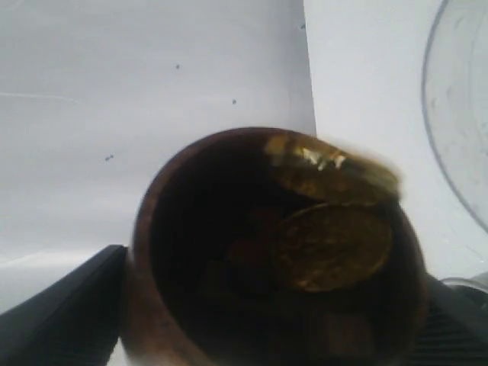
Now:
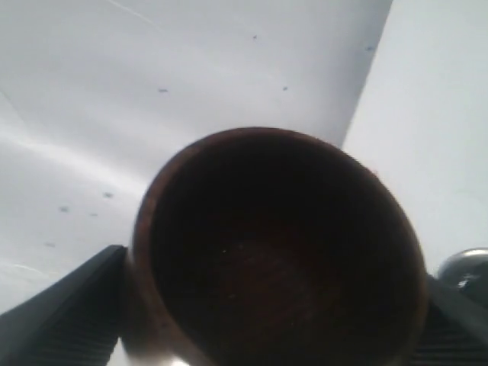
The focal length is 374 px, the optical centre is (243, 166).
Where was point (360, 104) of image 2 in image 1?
[314, 86]
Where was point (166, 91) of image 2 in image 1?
[113, 155]
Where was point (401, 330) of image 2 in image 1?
on the gripper
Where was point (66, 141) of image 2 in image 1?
[39, 241]
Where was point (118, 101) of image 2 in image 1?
[71, 185]
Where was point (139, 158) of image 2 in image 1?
[118, 227]
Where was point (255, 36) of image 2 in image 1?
[177, 65]
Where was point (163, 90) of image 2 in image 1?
[110, 155]
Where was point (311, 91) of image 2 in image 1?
[261, 92]
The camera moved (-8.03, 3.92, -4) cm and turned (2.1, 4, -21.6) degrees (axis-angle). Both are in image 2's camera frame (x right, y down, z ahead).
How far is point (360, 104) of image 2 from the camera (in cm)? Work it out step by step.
Match in image 1: (314, 86)
Lens distortion: small
With the camera's turn undone = (314, 86) rotated by (-2.1, -4, 21.6) degrees = (309, 127)
Parallax in x = 309 - 360 = -51 px
Pixels from centre = 309 - 243 = 66 px
Depth = (focal length * move right - pixels from centre * move ahead) / parallax = (374 * (-8.03) - 66 * (-4)) / (-51) = (-3003.22 - (-264)) / (-51) = -2739.22 / (-51) = 53.7 cm
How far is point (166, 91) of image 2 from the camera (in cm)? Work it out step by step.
Match in image 1: (113, 155)
Lens distortion: small
With the camera's turn undone = (113, 155) rotated by (-2.1, -4, 21.6) degrees = (95, 115)
Parallax in x = 95 - 166 = -71 px
Pixels from centre = 95 - 243 = -148 px
Depth = (focal length * move right - pixels from centre * move ahead) / parallax = (374 * (-8.03) - (-148) * (-4)) / (-71) = (-3003.22 - 592) / (-71) = -3595.22 / (-71) = 50.6 cm
